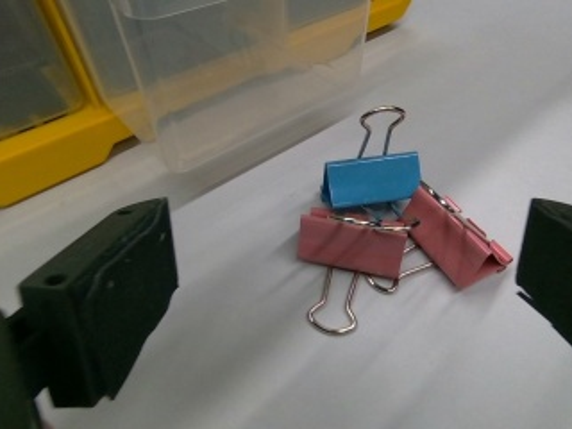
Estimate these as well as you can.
If the image's left-right axis were kept as is, which side of the pink clip at <469, 254> would the blue clip at <374, 179> be on: left or right?

Left

Suppose a hand passes sideways just in front of the lens, blocking the blue clip at <374, 179> later than the pink clip at <469, 254>. From which side, right or left, did it enter?

Right

If the items were listed from top to bottom as they appear in the image, would the pink clip at <469, 254> come after the blue clip at <374, 179>?

Yes

